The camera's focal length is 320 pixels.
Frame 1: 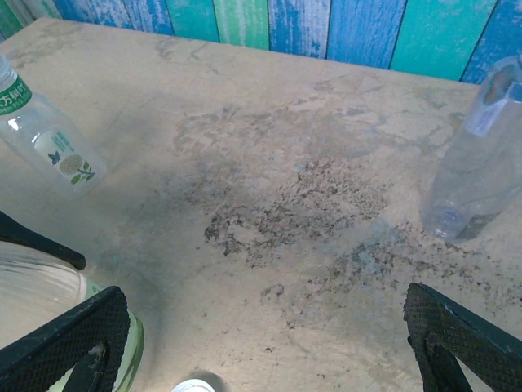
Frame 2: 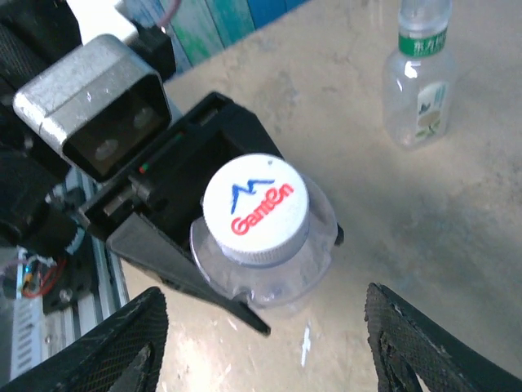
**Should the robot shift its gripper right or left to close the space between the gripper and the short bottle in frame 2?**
Right

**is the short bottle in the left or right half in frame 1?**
Left

